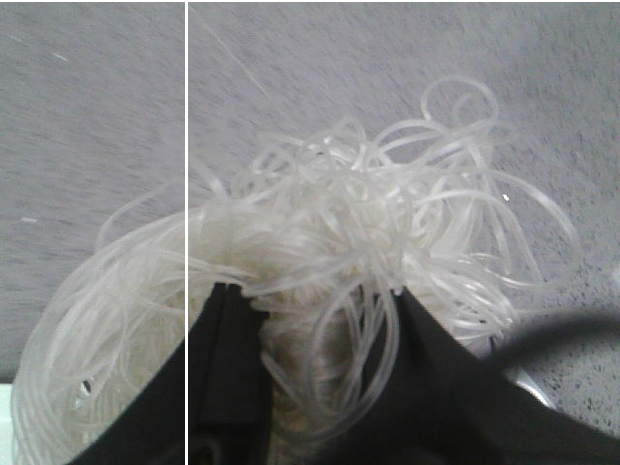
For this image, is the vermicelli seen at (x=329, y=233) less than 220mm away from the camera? yes
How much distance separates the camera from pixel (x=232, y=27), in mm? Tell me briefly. Roughly 343mm.
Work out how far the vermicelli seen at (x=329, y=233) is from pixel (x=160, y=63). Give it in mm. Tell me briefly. Around 248mm, point to point.
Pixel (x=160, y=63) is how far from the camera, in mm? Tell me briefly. Maybe 320mm.
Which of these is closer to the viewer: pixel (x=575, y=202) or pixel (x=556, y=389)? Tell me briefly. pixel (x=556, y=389)
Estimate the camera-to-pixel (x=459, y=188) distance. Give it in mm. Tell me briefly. It's 285mm away.
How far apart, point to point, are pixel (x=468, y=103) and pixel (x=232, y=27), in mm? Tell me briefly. About 175mm, straight-line.
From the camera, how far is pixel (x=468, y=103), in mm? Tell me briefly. 329mm or so.
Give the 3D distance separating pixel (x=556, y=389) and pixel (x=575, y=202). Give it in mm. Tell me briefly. It's about 118mm.
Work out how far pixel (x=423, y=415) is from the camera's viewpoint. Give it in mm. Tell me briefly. Maybe 74mm.
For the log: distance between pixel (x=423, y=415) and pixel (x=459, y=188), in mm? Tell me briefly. Estimated: 227mm.
